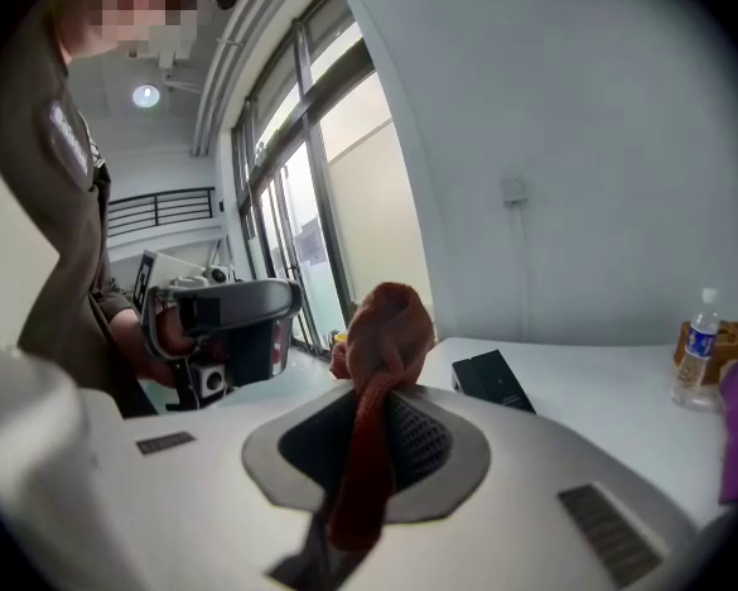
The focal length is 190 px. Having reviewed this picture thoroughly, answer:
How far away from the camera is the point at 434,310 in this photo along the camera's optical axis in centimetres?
76.4

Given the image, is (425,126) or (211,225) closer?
(425,126)

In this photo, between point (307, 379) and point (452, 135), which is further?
point (307, 379)

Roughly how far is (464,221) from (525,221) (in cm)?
20.5

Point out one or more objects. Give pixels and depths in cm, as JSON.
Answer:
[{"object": "phone", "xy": [492, 379], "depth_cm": 31.7}]

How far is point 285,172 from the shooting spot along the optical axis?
1.789 metres

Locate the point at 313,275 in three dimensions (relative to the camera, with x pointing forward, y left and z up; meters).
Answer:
(1.871, 0.562, 0.196)

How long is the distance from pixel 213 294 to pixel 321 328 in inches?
80.30

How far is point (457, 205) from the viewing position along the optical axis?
1.998ft

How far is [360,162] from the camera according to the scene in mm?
1184

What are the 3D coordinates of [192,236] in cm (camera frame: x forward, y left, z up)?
(307.8, 380.0, 122.0)

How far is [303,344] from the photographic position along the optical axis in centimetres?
246.1

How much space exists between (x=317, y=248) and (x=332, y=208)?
1.342ft

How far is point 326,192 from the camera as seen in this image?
142.8 centimetres

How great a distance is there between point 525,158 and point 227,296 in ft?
2.580

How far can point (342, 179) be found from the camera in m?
1.333

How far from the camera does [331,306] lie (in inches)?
71.41

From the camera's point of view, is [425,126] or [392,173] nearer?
[425,126]
